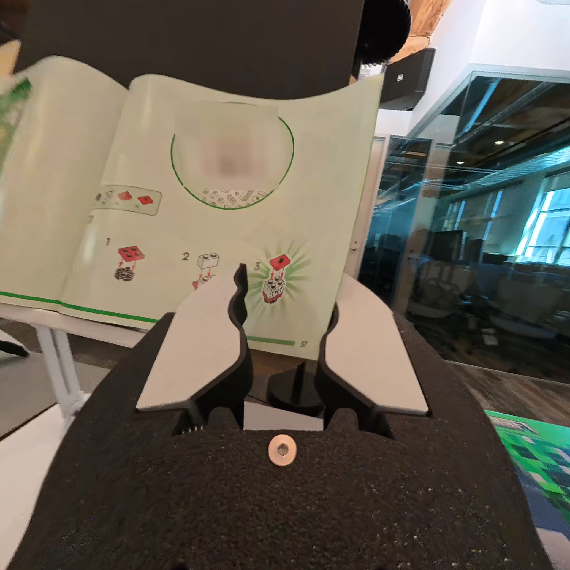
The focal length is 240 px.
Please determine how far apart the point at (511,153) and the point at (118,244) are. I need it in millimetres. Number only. 5587
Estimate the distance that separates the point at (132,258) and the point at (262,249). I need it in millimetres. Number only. 86
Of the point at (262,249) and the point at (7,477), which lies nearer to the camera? point at (262,249)
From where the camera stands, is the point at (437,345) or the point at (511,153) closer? point at (437,345)
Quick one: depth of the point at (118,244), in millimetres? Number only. 159
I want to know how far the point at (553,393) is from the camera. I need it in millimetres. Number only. 2037
